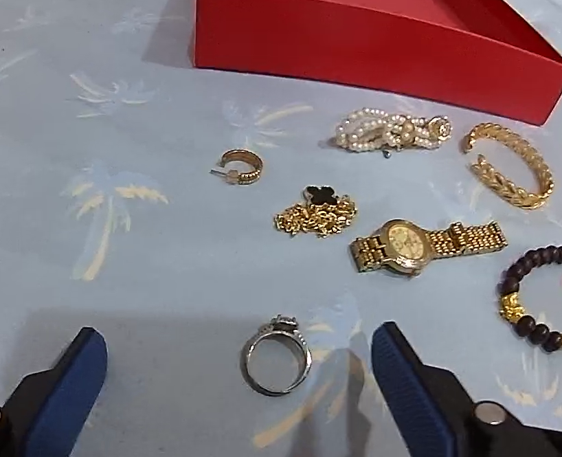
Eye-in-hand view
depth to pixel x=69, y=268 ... 131 mm
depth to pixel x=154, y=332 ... 124 mm
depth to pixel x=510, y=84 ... 226 mm
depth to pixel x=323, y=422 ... 116 mm
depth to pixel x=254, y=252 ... 149 mm
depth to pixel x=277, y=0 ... 188 mm
